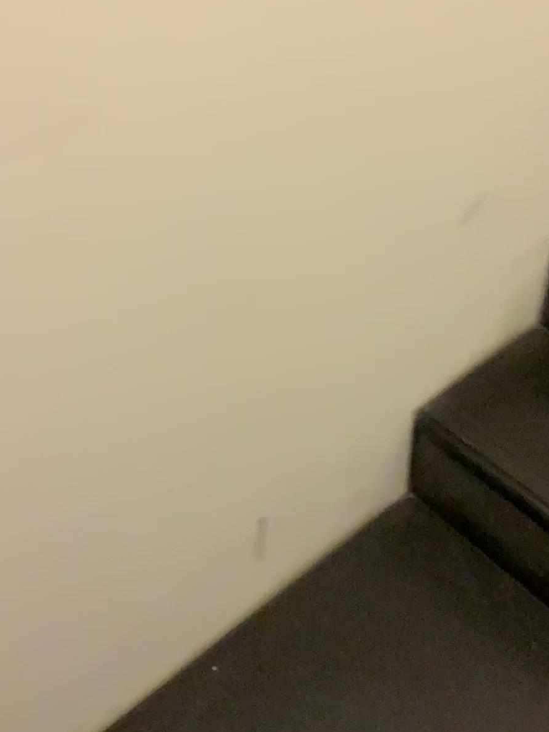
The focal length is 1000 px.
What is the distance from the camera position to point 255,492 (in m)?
1.21

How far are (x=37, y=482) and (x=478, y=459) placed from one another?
64cm

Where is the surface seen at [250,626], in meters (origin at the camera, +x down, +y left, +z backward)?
(0.35, 0.03, -1.35)

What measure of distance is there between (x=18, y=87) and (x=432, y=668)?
0.93 m

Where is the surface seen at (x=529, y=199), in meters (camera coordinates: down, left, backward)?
(-0.22, -0.33, -1.29)

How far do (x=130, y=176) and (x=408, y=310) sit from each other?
518 mm

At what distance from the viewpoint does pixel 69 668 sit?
1.14 meters

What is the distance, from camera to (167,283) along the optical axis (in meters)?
0.89

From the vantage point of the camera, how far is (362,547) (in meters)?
1.44

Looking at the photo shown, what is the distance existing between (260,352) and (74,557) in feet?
0.92

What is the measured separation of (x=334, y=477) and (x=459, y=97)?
1.73 feet

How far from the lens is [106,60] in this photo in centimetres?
72

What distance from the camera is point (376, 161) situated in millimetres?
1007

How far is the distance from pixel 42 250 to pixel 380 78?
37cm

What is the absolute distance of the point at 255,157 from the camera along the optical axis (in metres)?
0.88

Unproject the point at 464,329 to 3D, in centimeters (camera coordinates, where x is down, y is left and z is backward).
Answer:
(-5, -26, -135)

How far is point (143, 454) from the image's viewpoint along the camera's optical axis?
102cm

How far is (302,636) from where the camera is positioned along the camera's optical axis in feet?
4.41
